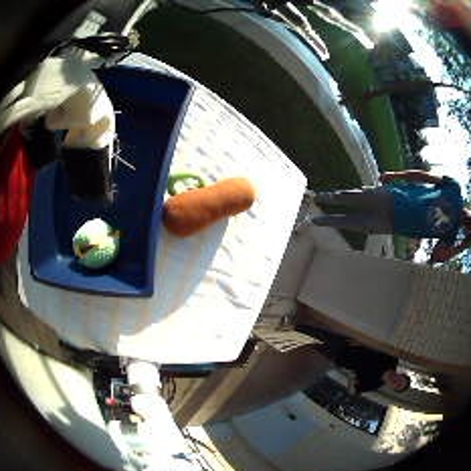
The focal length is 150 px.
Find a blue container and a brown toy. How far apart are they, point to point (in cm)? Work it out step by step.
Blue container: at (150, 100), depth ≈ 23.3 cm
Brown toy: at (191, 211), depth ≈ 25.0 cm
Difference across the image ≈ 27.4 cm
Depth difference = 25.0 − 23.3 = 1.7 cm
Straight-line distance = √(difference across the image² + depth difference²) = √(27.4² + 1.7²) = 27.5 cm
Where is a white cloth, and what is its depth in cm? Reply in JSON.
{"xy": [213, 275], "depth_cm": 36.3}
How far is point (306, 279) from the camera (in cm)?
178.0
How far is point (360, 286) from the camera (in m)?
1.231
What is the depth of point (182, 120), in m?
0.212
